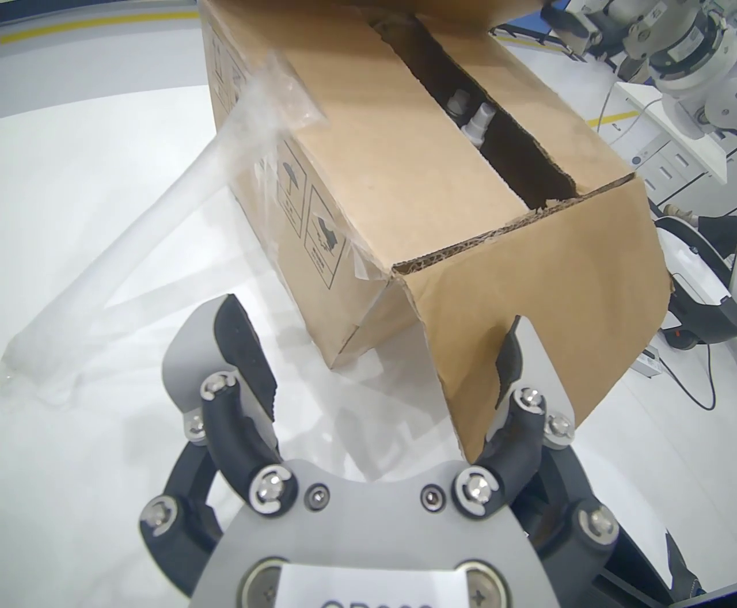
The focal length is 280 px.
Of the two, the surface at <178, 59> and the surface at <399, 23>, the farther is the surface at <178, 59>.
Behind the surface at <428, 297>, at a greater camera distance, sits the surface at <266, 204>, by 9cm.
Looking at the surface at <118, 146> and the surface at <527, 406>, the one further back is the surface at <118, 146>.
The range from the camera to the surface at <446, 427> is 25cm.
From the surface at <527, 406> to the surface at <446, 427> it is 19cm.
